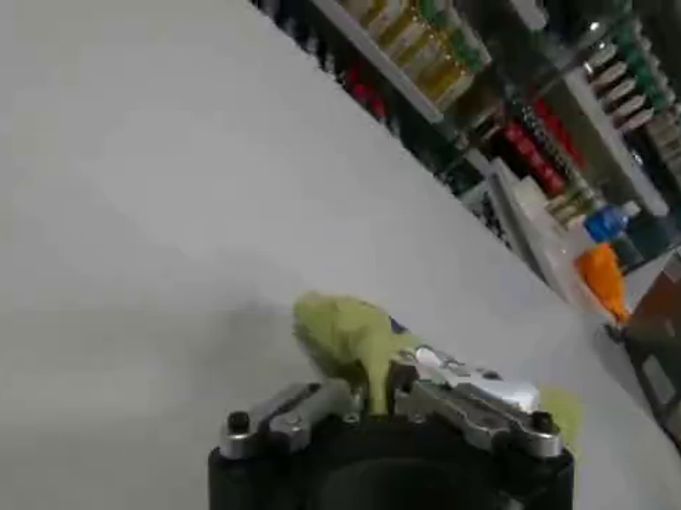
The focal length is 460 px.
> How far does the camera sit from pixel (667, 60)? Round it.
60 in
> Which is the closer of the two, pixel (214, 106) or pixel (513, 42)?
Pixel (214, 106)
> Say whether pixel (28, 337) is located less than 10 in from the camera that shot this. Write 1 for yes and 0 for no.
1
> dist pixel (513, 42) to pixel (214, 106)? Round it.
49 in
> Give the depth of pixel (384, 215) relative to the camera. Round it.
17 in
